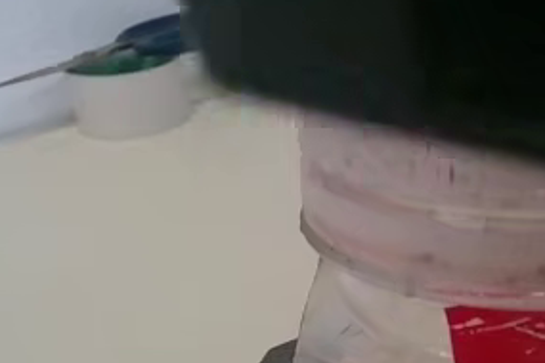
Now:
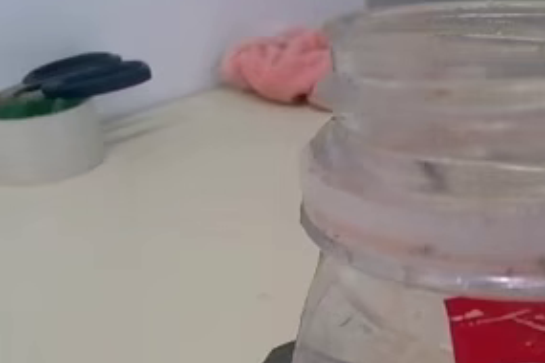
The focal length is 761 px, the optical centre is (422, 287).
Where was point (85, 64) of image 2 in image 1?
[173, 23]
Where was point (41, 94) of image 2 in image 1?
[133, 52]
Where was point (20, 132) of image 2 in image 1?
[114, 89]
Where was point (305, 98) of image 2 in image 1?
hidden
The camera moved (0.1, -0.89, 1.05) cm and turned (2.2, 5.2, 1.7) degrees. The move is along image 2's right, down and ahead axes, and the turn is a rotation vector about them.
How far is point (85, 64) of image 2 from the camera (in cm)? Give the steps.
In image 1: (173, 23)
Lens distortion: small
With the camera's turn undone = (173, 23) rotated by (-2.2, -5.2, -1.7) degrees = (90, 55)
Shift in y = 55 − 64 = -9 px, too small to triangulate
Depth by eye ≈ 56.9 cm
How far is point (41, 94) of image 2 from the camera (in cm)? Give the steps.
In image 1: (133, 52)
Lens distortion: small
With the camera's turn undone = (133, 52) rotated by (-2.2, -5.2, -1.7) degrees = (48, 85)
Shift in y = 85 − 94 = -9 px, too small to triangulate
Depth by eye ≈ 53.3 cm
